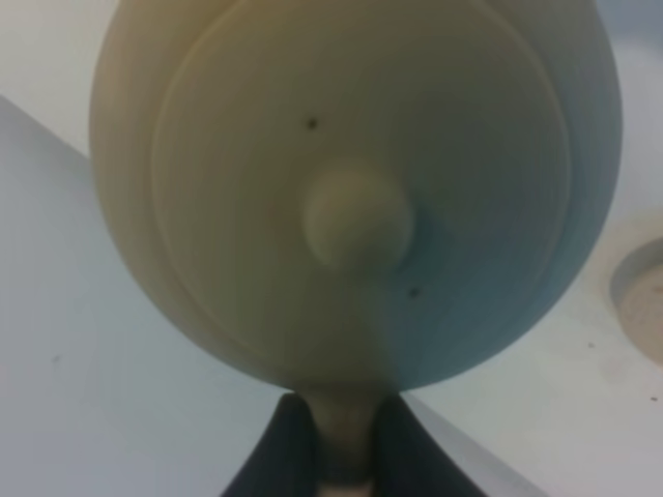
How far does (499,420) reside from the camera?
406 mm

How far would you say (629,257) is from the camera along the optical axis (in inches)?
10.97

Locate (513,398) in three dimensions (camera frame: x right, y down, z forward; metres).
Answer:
(0.110, 0.092, 0.380)

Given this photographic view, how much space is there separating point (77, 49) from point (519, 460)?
1.198 ft

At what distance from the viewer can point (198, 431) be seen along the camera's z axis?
38.2 centimetres

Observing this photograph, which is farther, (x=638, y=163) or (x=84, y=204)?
(x=84, y=204)

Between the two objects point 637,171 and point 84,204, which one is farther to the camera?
point 84,204

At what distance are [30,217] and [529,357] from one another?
273 millimetres

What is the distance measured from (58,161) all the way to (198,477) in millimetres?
204

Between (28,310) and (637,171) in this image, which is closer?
(637,171)

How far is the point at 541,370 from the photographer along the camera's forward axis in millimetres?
345

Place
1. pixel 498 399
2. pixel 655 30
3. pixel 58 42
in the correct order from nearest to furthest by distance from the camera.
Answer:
pixel 655 30 → pixel 58 42 → pixel 498 399

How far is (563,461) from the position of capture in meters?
0.411

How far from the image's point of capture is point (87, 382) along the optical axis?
1.149 feet

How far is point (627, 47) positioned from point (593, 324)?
0.150 m

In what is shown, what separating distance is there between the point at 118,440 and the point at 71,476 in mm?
30

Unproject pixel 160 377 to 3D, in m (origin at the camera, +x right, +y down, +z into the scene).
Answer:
(-0.099, 0.077, 0.368)

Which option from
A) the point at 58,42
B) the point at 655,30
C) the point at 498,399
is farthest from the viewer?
the point at 498,399

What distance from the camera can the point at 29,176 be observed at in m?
0.327

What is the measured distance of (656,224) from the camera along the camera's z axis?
0.851ft

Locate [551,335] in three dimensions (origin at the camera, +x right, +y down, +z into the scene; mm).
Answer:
(111, 45, 318)

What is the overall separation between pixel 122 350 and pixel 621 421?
284 millimetres

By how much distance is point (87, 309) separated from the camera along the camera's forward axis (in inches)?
13.65
